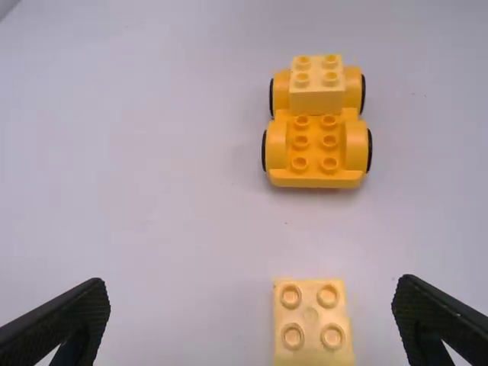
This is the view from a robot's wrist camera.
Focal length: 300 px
If the image is covered over from the bottom upward, is the yellow block at (x=313, y=327) hidden before the yellow assembly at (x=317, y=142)?
A) yes
B) no
A) yes

If detections are sorted by top-left-origin y in ascending order, which comes first, the yellow block at (x=313, y=327) or the yellow assembly?
A) the yellow block
B) the yellow assembly
B) the yellow assembly

